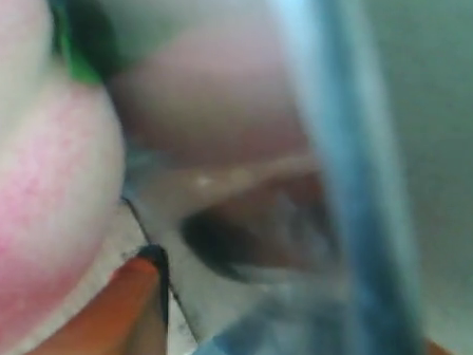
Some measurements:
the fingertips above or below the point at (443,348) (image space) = above
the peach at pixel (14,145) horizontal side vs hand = left
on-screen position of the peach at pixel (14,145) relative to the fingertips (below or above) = above
